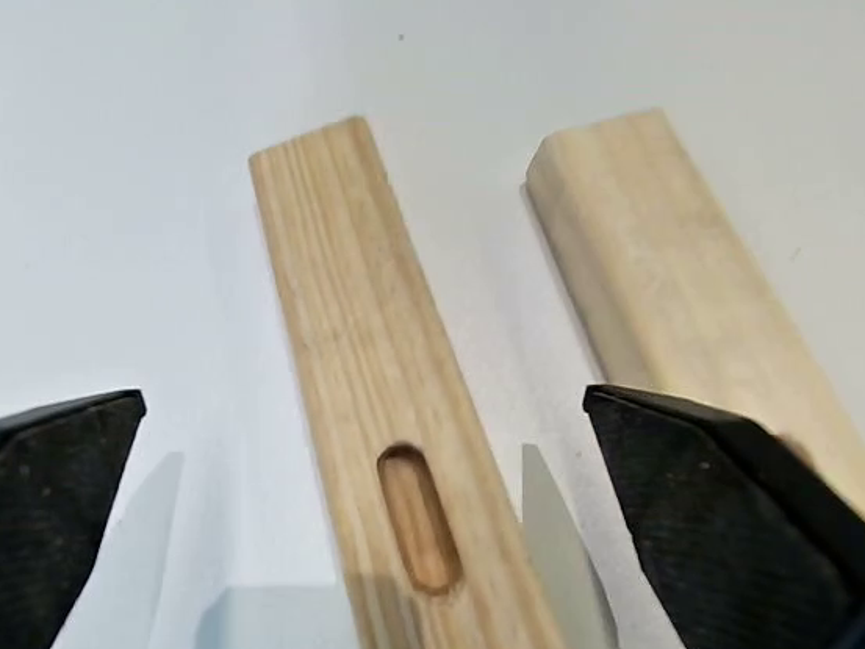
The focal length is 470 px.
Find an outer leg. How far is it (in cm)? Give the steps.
Location: (402, 499)
Edge pixels: (324, 483), (482, 428)
Span in the image = sqrt((482 - 324)^2 + (483 - 428)^2) = 167 px
True span: about 3.9 cm
Distance = focal length * true span / span in the image = 470 * 3.9 / 167 = 11.0 cm
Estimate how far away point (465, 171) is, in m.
0.166
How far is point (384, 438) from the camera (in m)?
0.111
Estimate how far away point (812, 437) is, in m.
0.107
